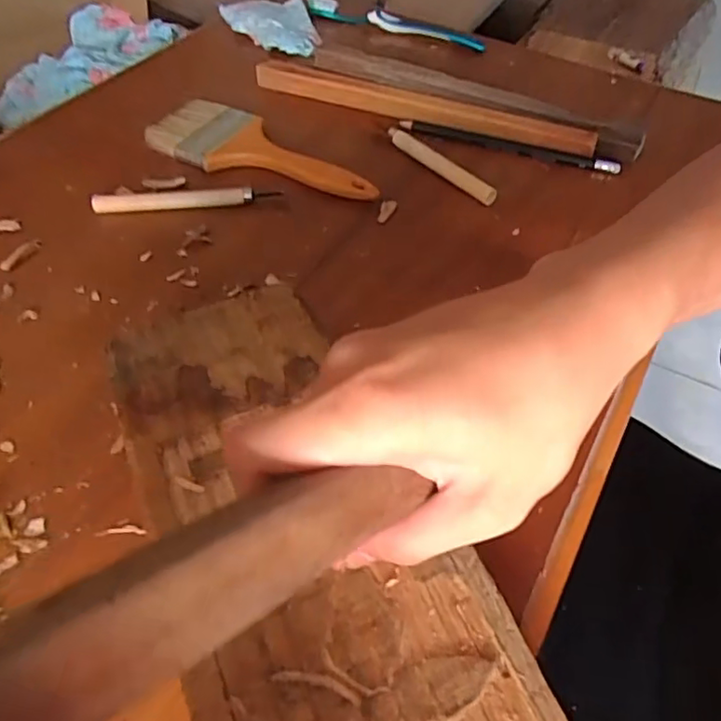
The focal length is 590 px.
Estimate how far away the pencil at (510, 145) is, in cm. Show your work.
Opposite edges: (399, 125), (621, 169)
Actual span across the view: about 17.8 cm
Span in pixels = sqrt((621 - 399)^2 + (169 - 125)^2) = 226 px
Distance from the camera = focal length * actual span / span in pixels = 590 * 17.8 / 226 = 46.5 cm
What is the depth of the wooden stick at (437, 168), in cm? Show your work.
Opposite edges: (387, 130), (495, 200)
Actual span across the view: about 9.6 cm
Span in pixels = sqrt((495 - 387)^2 + (200 - 130)^2) = 129 px
Distance from the camera = focal length * actual span / span in pixels = 590 * 9.6 / 129 = 43.9 cm
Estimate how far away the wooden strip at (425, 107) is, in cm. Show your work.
Opposite edges: (255, 70), (595, 148)
Actual span across the view: about 28.6 cm
Span in pixels = sqrt((595 - 255)^2 + (148 - 70)^2) = 349 px
Distance from the camera = focal length * actual span / span in pixels = 590 * 28.6 / 349 = 48.3 cm
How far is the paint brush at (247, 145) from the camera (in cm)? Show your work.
Opposite edges: (145, 128), (380, 195)
Actual span across the view: about 18.3 cm
Span in pixels = sqrt((380 - 145)^2 + (195 - 128)^2) = 244 px
Distance from the camera = focal length * actual span / span in pixels = 590 * 18.3 / 244 = 44.2 cm
